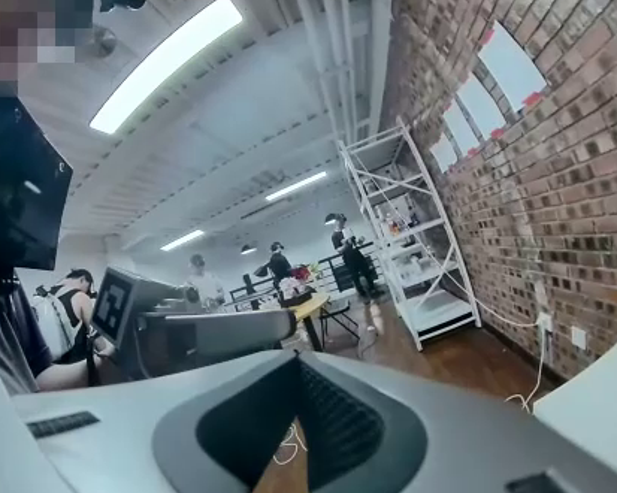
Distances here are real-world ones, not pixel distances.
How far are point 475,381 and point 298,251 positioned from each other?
3348 mm

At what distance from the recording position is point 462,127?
1023 mm

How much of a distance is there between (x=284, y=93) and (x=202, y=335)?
2.725m

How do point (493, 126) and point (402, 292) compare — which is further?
point (402, 292)

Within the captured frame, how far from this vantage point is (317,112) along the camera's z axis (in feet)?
9.097

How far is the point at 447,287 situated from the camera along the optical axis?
7.433 feet

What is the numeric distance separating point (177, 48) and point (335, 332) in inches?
122.19

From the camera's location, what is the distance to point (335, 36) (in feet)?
4.180

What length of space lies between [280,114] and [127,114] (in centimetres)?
189.7

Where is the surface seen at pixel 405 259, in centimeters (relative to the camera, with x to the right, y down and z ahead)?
(86.1, 11.8, 193.7)

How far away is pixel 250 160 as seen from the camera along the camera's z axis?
3.106m

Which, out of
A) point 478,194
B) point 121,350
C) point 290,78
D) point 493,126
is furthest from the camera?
point 290,78

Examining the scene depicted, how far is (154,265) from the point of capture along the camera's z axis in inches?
165.24

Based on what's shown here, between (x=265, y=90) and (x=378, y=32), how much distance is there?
1.282m

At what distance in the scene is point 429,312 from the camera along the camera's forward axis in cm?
197.5

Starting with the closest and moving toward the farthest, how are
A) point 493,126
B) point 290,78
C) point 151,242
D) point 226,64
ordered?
point 493,126 → point 226,64 → point 290,78 → point 151,242

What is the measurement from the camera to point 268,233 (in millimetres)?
4155

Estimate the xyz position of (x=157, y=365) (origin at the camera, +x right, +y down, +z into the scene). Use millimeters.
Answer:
(-119, 97, 150)

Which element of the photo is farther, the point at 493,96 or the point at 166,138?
the point at 166,138

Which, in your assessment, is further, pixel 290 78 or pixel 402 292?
pixel 290 78

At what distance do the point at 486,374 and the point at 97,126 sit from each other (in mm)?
2902

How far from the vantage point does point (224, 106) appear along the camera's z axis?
2083 mm

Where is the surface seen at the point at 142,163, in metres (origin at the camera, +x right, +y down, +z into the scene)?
(-2.086, -1.026, 2.345)
